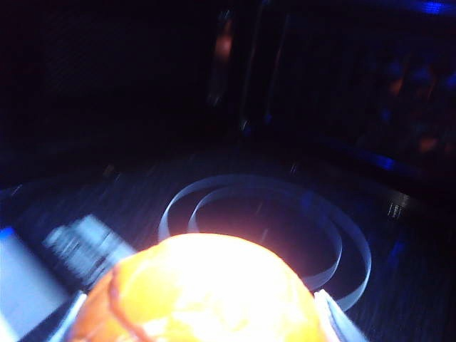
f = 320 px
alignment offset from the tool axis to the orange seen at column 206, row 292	right by 4 mm, then up by 21 mm
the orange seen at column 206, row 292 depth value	72 mm
